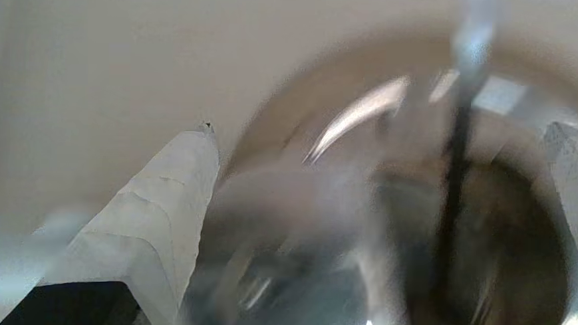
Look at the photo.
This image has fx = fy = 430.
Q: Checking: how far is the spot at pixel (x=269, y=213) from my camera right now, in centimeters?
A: Approx. 26.4 cm
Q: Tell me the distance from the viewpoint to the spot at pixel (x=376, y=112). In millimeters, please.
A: Approx. 280 mm
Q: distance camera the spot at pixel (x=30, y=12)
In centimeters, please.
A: Approx. 32.4 cm
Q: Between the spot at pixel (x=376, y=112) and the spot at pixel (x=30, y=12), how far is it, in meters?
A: Approx. 0.250 m
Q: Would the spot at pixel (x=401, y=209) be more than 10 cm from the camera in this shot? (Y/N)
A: Y
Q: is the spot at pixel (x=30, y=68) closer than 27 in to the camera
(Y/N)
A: Y
